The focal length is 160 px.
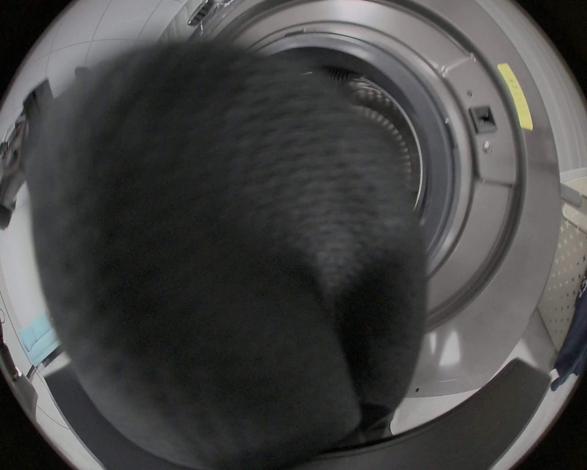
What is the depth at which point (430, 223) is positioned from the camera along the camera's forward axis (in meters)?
0.10

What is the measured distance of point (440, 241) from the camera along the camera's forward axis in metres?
0.10
